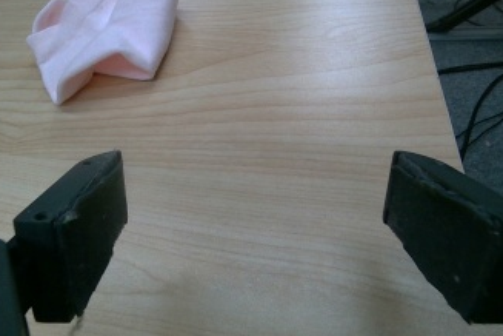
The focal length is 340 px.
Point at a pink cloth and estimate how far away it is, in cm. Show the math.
Location: (100, 30)
Edges: (35, 53), (174, 15)
Apparent size = sqrt((174 - 35)^2 + (53 - 15)^2) = 144 px
Real size ≈ 8.8 cm
Depth = focal length * real size / apparent size = 340 * 8.8 / 144 = 20.8 cm
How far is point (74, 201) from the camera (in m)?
0.069
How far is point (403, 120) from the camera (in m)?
0.147
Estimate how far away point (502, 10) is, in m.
1.209
